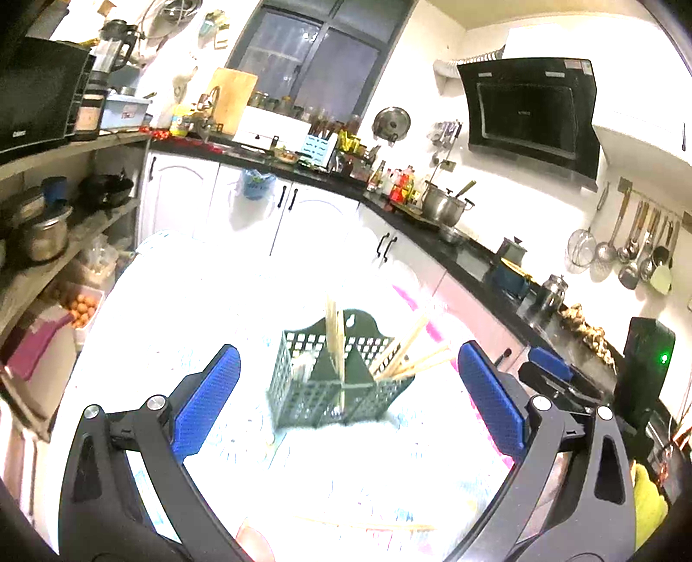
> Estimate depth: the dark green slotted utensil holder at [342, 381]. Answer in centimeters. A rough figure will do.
29 cm
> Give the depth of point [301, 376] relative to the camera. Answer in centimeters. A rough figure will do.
27 cm
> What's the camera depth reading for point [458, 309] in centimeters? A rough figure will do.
79 cm
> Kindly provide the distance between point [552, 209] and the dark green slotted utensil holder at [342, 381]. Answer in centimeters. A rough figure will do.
127 cm
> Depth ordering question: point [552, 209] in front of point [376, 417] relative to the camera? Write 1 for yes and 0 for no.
0
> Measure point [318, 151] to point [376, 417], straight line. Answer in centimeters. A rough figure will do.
183 cm
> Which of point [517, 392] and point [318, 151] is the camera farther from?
point [318, 151]
